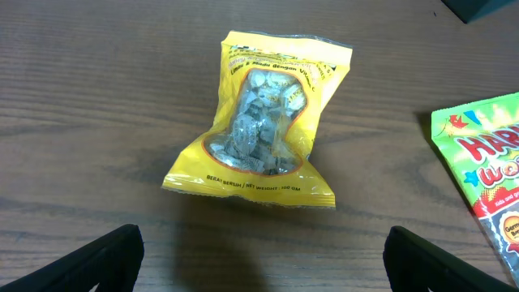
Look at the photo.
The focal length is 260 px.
How should I move — left/right, up/down — so the gripper aims at the candy packet located at column 284, row 71, in cm? Answer in JSON. Count right and up as positive. -> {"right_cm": 1.6, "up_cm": 3.8}
How far forward along the gripper's pointing direction does the candy packet located at column 284, row 71 sit relative to the gripper's fingertips, in cm? Answer in JSON. -> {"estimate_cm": 11.8}
